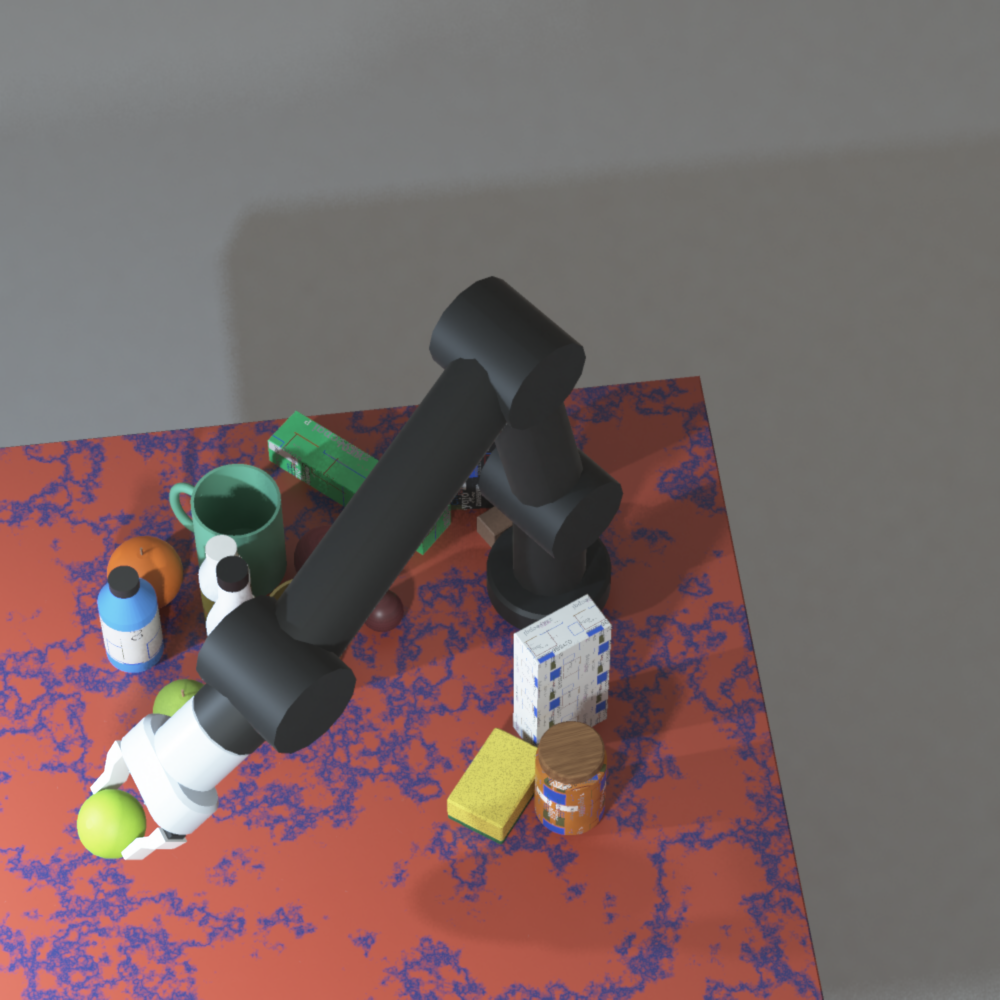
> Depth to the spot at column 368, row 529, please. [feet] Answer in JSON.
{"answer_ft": 9.6}
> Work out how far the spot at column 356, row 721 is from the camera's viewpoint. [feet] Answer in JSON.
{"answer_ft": 10.8}
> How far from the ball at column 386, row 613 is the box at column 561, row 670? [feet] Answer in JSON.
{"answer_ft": 0.8}
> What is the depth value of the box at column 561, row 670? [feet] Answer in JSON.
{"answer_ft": 10.4}
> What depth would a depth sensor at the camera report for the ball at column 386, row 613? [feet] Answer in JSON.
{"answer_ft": 10.9}
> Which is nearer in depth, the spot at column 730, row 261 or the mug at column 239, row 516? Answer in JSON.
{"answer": "mug at column 239, row 516"}
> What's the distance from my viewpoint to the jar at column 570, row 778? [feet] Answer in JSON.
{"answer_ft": 10.3}
